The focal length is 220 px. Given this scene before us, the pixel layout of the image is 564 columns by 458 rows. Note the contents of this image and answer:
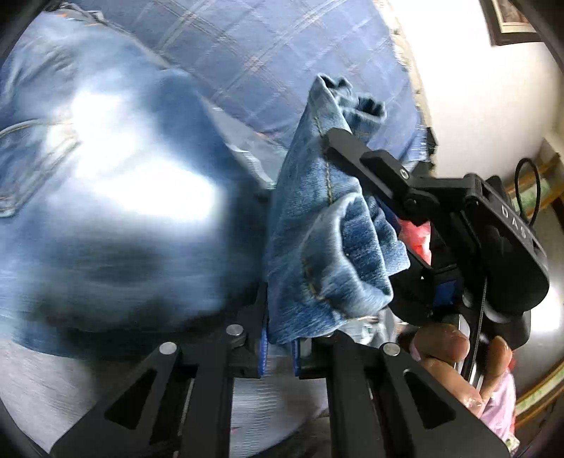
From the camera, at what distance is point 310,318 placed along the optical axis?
0.263 ft

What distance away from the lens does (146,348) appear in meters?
0.086

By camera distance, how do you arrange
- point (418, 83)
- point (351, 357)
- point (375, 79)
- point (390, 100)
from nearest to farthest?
point (351, 357) → point (375, 79) → point (390, 100) → point (418, 83)

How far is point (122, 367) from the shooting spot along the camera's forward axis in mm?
73

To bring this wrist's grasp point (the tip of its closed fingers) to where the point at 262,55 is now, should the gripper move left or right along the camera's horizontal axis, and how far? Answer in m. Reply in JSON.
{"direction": "left", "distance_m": 0.031}

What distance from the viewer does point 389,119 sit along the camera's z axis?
0.475m

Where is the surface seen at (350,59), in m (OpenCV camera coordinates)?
(0.148, -0.366, 0.330)

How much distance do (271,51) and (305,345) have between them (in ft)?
1.368

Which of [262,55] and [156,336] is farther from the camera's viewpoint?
[262,55]

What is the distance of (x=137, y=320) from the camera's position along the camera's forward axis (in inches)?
3.47

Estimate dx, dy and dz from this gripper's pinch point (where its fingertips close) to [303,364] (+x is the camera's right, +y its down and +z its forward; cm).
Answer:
(0.9, 1.6, -5.9)

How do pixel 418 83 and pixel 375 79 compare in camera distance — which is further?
pixel 418 83

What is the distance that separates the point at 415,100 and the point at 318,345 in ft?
2.349

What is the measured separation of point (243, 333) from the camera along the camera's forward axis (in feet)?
0.259

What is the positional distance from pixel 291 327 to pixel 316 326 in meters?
0.011

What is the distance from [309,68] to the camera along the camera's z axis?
326 millimetres

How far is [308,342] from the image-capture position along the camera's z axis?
0.264 feet

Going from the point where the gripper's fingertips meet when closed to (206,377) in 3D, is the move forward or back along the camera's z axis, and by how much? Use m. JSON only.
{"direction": "back", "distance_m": 0.076}

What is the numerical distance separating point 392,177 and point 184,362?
0.118 metres

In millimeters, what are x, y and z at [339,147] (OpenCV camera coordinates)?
(27, -39, 91)

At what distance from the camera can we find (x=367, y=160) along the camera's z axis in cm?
9.1

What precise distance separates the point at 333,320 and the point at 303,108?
0.421m

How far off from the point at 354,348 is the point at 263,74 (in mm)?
410

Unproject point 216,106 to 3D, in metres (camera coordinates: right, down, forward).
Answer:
(-0.113, -0.223, 0.324)

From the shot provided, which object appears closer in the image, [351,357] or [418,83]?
[351,357]

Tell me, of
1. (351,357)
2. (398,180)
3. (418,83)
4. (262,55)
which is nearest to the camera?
(351,357)

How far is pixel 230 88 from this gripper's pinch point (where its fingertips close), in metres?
0.355
